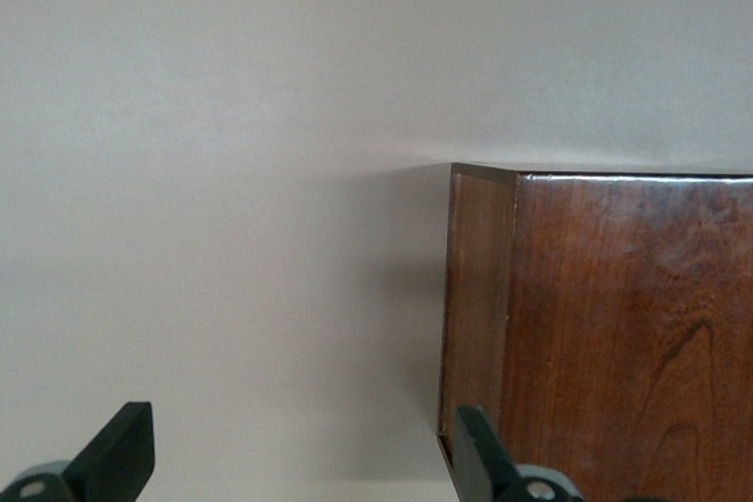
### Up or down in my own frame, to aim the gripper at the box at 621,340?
Down

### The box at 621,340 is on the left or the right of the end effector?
Right

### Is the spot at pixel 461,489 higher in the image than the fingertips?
No

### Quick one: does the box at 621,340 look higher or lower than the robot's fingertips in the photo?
Higher

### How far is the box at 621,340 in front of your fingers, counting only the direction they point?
238 millimetres

